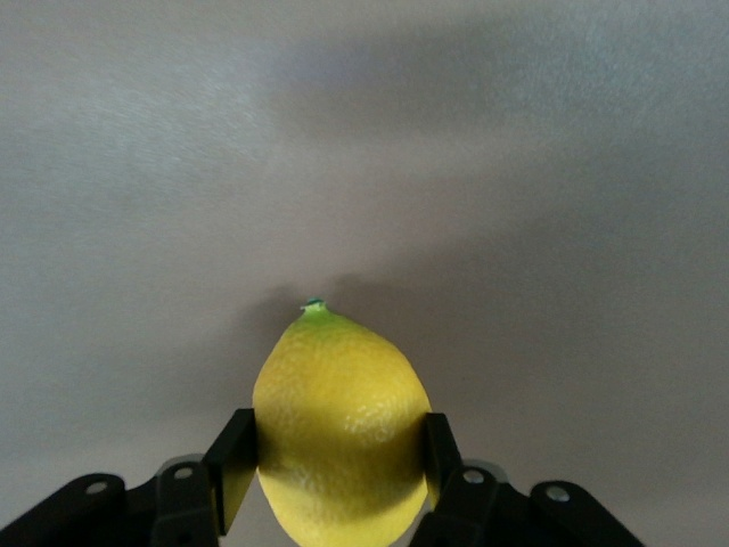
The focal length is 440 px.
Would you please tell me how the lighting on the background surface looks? Dim and uneven, with soft shadows.
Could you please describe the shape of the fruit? It is a rounded oval that narrows toward the stem end.
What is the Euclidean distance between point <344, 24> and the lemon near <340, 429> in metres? Straight line: 0.132 m.
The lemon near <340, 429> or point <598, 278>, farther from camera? I think point <598, 278>.
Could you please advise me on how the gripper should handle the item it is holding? Keep a gentle but steady grip on both sides so that the fruit is neither bruised nor dropped.
